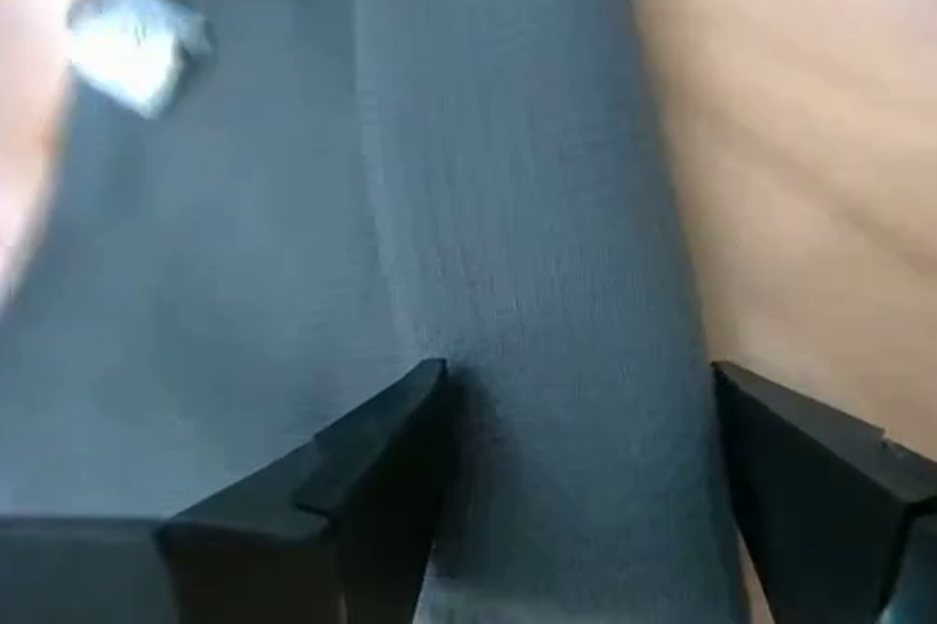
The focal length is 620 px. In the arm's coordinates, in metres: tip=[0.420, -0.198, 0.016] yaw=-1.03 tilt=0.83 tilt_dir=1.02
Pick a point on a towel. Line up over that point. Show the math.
Towel: pixel (574, 494)
Going straight down, the gripper lands at: (589, 396)
Offset right in the image ~ -0.004 m
Offset up in the image ~ -0.016 m
Image right, in the arm's axes = (cos(yaw), sin(yaw)) = (cos(-1.03), sin(-1.03)) = (0.515, -0.857)
Image up, in the arm's axes = (-sin(yaw), cos(yaw)) = (0.857, 0.515)
Move = offset right * image right + offset up * image up = -0.004 * (0.515, -0.857) + (-0.016) * (0.857, 0.515) = (-0.016, -0.005) m
Goal = tip + move = (0.420, -0.198) + (-0.016, -0.005) = (0.404, -0.203) m
Distance to move = sqrt((-0.016)**2 + (-0.005)**2) = 0.017 m
Already lined up (within 0.02 m)? 0.017 < 0.02, so yes
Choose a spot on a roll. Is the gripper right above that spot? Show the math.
Roll: pixel (546, 324)
Going straight down, the gripper lands at: (589, 396)
Offset right in the image ~ -0.008 m
Offset up in the image ~ 0.014 m
Image right, in the arm's axes = (cos(yaw), sin(yaw)) = (cos(-1.03), sin(-1.03)) = (0.515, -0.857)
Image up, in the arm's axes = (-sin(yaw), cos(yaw)) = (0.857, 0.515)
Move = offset right * image right + offset up * image up = -0.008 * (0.515, -0.857) + 0.014 * (0.857, 0.515) = (0.008, 0.014) m
Goal = tip + move = (0.420, -0.198) + (0.008, 0.014) = (0.428, -0.184) m
Distance to move = sqrt(0.008**2 + 0.014**2) = 0.016 m
Lined up (within 0.02 m)? 0.016 < 0.02, so yes
